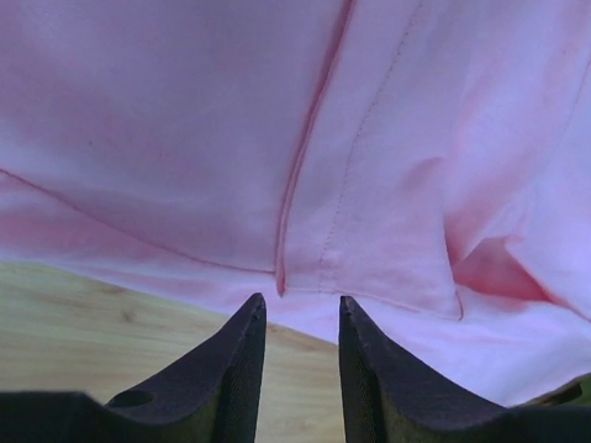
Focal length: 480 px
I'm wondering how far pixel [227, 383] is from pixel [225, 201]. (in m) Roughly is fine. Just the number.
0.08

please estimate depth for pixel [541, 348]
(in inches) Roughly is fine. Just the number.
15

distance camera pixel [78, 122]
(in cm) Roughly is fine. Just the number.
12

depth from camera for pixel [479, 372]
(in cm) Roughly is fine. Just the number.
39

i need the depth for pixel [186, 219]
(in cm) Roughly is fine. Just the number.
15

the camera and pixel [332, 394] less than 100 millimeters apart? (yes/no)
no

